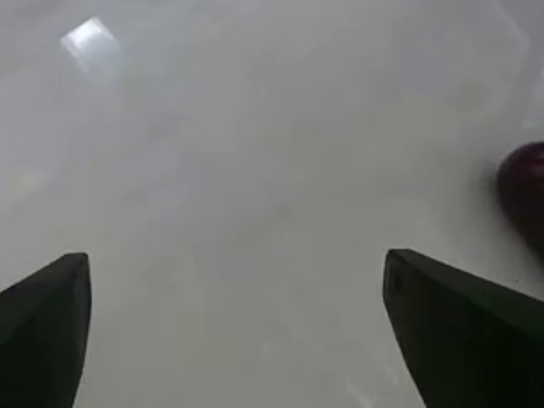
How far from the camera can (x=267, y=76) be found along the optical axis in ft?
0.738

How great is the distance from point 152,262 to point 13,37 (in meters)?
0.082

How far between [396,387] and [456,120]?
0.135 m

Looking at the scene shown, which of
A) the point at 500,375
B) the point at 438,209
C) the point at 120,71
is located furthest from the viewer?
the point at 438,209

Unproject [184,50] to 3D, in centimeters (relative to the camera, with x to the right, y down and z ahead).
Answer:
(-3.2, -5.6, 20.3)

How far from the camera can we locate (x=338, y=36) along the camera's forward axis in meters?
0.256

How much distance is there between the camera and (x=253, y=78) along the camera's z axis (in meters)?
0.221

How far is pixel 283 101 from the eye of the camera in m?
0.228

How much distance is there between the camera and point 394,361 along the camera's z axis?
0.238m

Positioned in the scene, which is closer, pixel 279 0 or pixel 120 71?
pixel 120 71

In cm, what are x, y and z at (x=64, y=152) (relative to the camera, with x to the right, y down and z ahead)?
(-6.4, -1.6, 16.8)

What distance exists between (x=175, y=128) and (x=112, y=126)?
0.078 feet

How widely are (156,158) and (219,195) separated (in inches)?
1.06

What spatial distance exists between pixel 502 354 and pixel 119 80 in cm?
14.5

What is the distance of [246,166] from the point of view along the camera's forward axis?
210mm

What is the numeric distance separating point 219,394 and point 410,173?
0.134 metres

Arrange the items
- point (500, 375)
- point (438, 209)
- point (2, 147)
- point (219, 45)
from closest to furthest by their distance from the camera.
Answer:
point (500, 375)
point (2, 147)
point (219, 45)
point (438, 209)

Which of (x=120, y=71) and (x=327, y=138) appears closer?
(x=120, y=71)

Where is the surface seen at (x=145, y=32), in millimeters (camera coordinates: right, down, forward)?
(-44, -60, 194)

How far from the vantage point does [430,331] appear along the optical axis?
9.5cm

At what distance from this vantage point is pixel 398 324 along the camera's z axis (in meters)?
0.107

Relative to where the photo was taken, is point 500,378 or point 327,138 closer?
point 500,378

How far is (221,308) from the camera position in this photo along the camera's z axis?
0.631ft
